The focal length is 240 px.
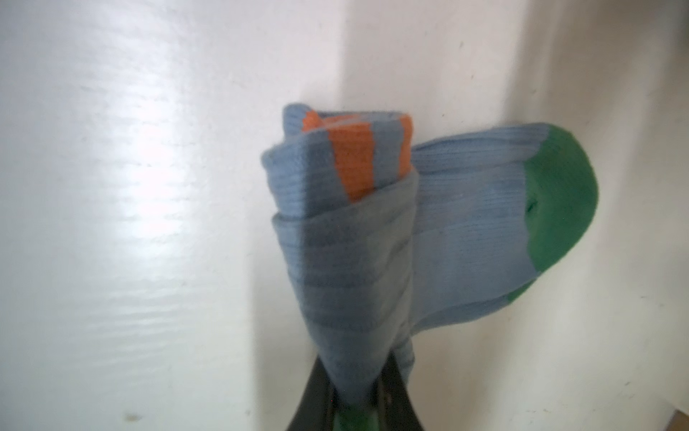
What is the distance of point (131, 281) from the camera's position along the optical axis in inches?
3.28

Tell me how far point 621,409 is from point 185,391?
18.43 inches

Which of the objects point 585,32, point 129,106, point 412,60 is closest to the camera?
point 129,106

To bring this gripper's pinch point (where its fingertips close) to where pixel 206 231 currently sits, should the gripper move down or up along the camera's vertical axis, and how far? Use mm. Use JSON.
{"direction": "up", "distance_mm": 43}

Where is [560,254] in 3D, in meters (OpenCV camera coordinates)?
(0.112, 0.023, 0.131)

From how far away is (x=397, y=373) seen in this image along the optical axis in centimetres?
7.2

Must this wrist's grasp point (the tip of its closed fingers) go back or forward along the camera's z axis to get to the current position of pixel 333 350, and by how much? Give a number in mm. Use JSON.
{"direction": "back", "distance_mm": 26}

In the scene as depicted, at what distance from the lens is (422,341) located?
0.459 ft

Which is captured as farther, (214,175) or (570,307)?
(570,307)

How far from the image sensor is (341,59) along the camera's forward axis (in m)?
0.086

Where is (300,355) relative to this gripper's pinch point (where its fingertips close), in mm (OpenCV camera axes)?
(-23, 15, 21)

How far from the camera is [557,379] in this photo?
212 millimetres

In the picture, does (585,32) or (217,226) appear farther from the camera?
(585,32)

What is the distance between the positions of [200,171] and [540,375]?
10.81 inches

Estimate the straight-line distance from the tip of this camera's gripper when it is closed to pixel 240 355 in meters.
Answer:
0.049

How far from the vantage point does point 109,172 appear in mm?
73

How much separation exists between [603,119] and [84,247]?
0.811 ft

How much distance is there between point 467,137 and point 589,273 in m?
0.165

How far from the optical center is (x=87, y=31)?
6.4 centimetres

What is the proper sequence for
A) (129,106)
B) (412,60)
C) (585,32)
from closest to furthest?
(129,106)
(412,60)
(585,32)

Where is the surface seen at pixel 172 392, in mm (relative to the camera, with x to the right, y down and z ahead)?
(-74, 71, 99)

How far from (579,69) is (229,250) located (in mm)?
185

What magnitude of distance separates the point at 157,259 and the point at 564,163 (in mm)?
177

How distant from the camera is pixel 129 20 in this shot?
0.066m

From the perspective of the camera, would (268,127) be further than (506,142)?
No

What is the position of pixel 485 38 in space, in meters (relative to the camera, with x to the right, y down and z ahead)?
(0.056, -0.067, 0.102)

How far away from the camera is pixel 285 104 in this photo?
0.084 m
